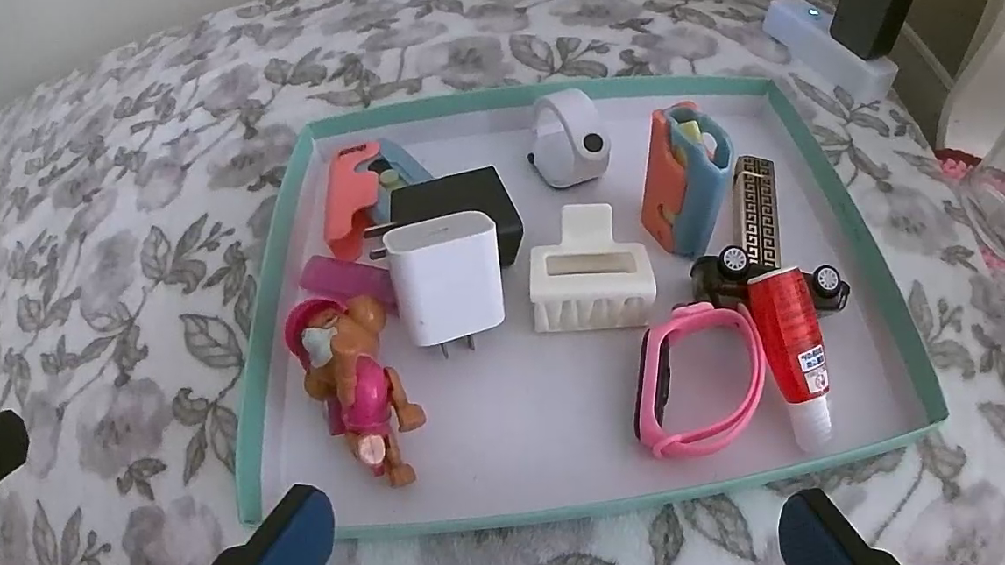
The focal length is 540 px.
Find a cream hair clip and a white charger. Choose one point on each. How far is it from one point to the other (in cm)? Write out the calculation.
Cream hair clip: pixel (591, 285), depth ≈ 21.8 cm
White charger: pixel (447, 285), depth ≈ 20.3 cm
Difference across the image ≈ 5.6 cm
Depth difference = 21.8 - 20.3 = 1.5 cm
Distance = √(difference across the image² + depth difference²) = √(5.6² + 1.5²) = 5.8 cm
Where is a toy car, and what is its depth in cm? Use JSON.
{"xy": [725, 279], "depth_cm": 22.0}
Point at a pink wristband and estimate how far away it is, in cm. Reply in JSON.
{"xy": [697, 381], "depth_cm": 22.8}
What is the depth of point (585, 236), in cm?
23.9
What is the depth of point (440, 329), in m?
0.210
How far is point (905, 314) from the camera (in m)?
0.214
